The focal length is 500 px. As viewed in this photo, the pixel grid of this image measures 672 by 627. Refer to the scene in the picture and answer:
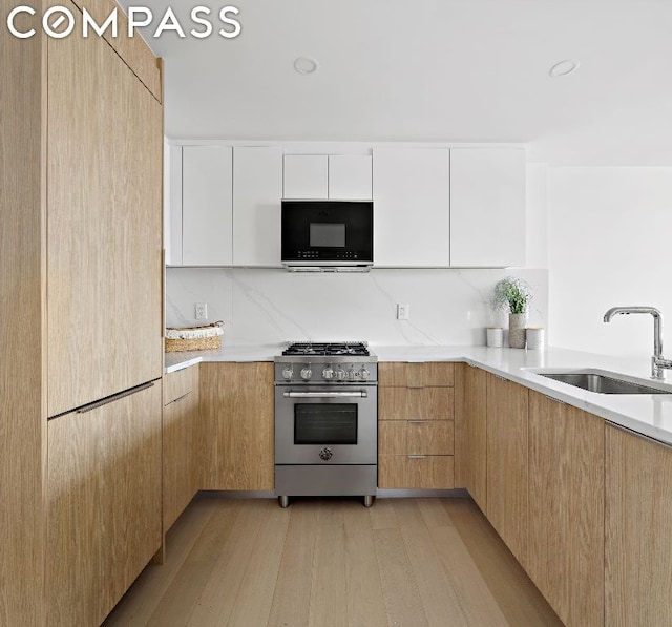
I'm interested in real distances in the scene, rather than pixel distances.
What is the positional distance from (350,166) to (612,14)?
167 cm

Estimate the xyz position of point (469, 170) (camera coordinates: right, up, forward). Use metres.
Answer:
(0.89, 0.94, 3.33)

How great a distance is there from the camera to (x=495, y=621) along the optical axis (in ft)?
6.06

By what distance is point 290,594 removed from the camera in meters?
2.03

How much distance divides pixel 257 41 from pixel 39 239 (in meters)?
1.40

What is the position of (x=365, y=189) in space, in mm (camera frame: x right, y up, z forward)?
(197, 817, 3322)

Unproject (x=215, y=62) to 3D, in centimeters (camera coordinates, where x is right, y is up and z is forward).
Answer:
(-56, 118, 236)

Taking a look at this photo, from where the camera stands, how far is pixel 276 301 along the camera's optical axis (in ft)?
11.8

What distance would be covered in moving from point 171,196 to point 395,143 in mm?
1515

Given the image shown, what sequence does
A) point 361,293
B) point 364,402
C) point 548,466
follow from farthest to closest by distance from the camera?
1. point 361,293
2. point 364,402
3. point 548,466

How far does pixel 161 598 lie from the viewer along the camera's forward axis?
6.59 ft

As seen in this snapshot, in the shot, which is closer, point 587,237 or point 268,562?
point 268,562

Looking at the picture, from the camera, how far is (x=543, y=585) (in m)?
1.77

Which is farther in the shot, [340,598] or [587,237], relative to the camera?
[587,237]

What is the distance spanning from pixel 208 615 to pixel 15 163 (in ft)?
5.48

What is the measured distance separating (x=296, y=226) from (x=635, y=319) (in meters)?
2.75

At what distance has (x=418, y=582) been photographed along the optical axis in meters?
2.12

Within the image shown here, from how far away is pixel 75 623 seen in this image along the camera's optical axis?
1.47 metres

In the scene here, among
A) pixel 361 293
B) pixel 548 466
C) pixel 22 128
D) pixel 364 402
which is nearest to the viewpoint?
pixel 22 128

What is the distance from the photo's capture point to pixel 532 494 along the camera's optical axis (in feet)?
6.20

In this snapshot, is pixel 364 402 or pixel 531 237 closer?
pixel 364 402

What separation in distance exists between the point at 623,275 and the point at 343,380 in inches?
97.5

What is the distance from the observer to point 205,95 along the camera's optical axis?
2682 millimetres
